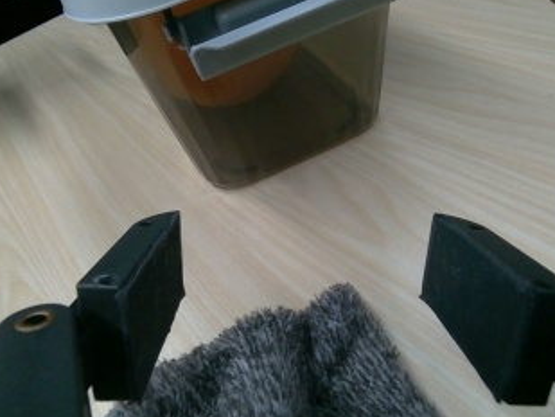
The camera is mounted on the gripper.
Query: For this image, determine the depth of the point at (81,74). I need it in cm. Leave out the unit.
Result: 41
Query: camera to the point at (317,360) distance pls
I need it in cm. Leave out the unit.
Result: 15
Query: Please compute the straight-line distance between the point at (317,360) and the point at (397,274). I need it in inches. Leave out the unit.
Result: 3
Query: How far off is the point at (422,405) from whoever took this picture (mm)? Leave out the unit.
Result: 135
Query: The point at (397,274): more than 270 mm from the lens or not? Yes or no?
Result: No.
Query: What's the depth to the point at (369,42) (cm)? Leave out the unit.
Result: 20
